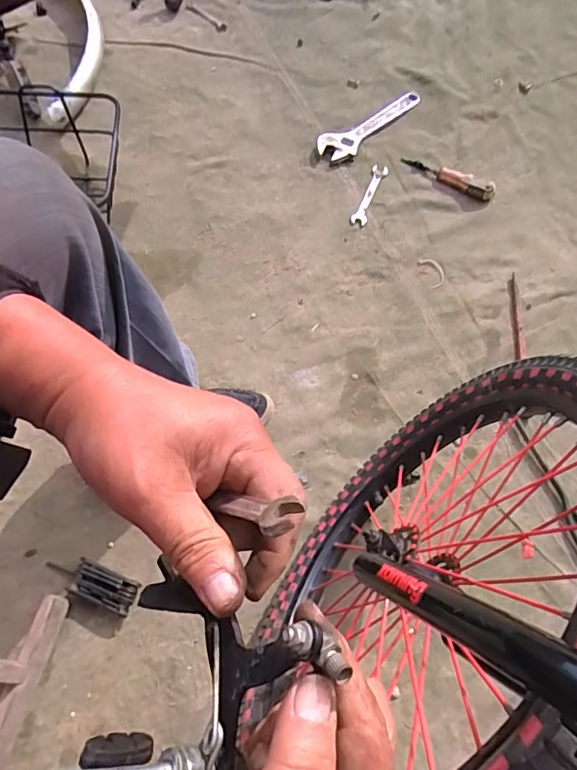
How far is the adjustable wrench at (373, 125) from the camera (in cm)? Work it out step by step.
Opposite edges: (316, 151), (420, 100)
True size across the line of sight: about 22.6 cm
Apparent size = sqrt((420 - 316)^2 + (151 - 100)^2) = 116 px
Focal length: about 510 px
Distance = focal length * true size / apparent size = 510 * 22.6 / 116 = 99.4 cm
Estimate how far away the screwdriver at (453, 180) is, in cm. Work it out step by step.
Opposite edges: (401, 160), (494, 195)
True size across the line of sight: about 18.7 cm
Apparent size = sqrt((494 - 401)^2 + (195 - 160)^2) = 99 px
Distance = focal length * true size / apparent size = 510 * 18.7 / 99 = 96.3 cm
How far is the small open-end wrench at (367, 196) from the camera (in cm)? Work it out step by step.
Opposite edges: (381, 166), (355, 225)
True size across the line of sight: about 11.8 cm
Apparent size = sqrt((381 - 355)^2 + (225 - 166)^2) = 64 px
Distance = focal length * true size / apparent size = 510 * 11.8 / 64 = 94.0 cm
